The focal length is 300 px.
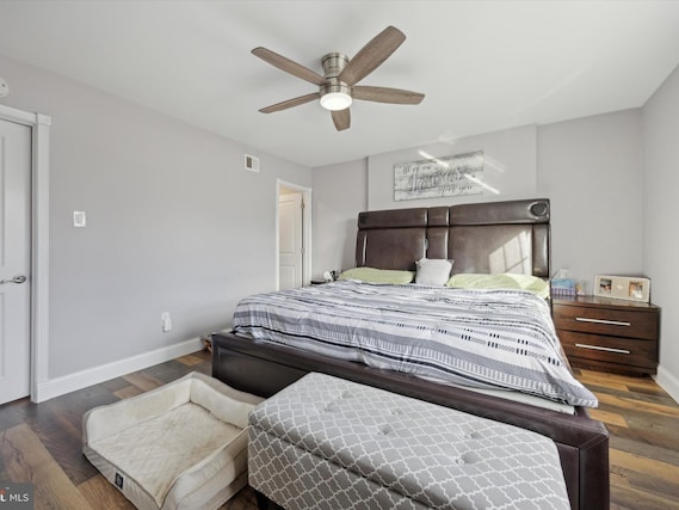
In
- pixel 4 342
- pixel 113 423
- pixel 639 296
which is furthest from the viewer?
pixel 639 296

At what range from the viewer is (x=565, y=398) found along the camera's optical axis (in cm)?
117

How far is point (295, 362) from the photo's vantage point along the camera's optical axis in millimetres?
1744

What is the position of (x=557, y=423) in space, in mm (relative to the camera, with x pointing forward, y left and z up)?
(1112, -788, -609)

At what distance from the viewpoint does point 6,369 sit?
7.00 feet

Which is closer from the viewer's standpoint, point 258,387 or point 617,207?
point 258,387

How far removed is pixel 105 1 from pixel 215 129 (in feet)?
5.64

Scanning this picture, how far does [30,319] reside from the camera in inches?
87.9

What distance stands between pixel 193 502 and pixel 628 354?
11.1 ft

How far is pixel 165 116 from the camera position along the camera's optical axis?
2.98 m

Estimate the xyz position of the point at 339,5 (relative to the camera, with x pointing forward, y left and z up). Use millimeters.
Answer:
(1682, 3, 1387)

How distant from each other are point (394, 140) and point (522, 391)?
3.23 meters

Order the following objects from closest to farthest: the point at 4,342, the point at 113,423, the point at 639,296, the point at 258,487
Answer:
the point at 258,487 < the point at 113,423 < the point at 4,342 < the point at 639,296

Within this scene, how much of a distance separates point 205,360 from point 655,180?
4.47 m

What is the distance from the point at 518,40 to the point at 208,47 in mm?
2051

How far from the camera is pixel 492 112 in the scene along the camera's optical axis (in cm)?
306

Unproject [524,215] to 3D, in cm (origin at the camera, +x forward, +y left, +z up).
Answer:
(322, -194, 41)

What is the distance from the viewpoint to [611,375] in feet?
8.85

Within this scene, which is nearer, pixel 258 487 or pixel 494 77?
pixel 258 487

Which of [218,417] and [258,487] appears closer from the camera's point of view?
[258,487]

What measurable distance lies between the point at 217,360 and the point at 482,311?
182cm

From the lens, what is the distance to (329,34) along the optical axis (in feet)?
6.20

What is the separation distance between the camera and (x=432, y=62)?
87.3 inches
